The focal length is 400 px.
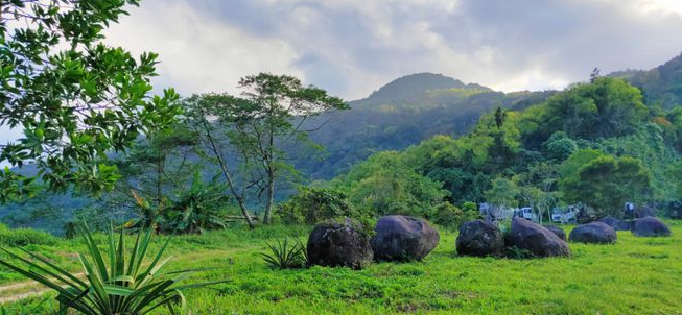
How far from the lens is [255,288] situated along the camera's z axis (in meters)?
7.49

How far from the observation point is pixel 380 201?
29.8 meters

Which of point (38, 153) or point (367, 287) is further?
point (367, 287)

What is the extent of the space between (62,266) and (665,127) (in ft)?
226

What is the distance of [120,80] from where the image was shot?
368cm

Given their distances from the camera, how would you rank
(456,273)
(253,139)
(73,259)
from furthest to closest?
(253,139)
(73,259)
(456,273)

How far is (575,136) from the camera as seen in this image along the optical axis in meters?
57.4

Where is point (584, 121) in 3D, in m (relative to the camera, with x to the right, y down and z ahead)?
(35.77, -5.30, 58.29)

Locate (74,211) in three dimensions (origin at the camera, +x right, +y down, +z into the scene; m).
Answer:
(-17.67, 3.57, 26.26)

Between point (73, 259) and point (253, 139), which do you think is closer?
point (73, 259)

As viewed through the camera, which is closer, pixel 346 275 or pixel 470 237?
pixel 346 275

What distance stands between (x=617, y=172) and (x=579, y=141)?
59.2ft

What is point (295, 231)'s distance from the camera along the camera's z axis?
22205mm

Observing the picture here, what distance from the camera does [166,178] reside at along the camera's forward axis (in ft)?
92.7

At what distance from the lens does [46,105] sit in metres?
3.58

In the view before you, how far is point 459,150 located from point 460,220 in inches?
1263

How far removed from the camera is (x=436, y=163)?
54.7 m

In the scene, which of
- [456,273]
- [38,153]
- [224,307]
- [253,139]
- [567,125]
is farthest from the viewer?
[567,125]

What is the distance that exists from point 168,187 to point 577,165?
37.8m

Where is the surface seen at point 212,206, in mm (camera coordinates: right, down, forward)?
(-6957, 2630, 21447)

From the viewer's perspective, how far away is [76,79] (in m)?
3.57

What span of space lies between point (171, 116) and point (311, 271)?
224 inches

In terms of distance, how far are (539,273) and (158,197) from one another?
74.9 ft
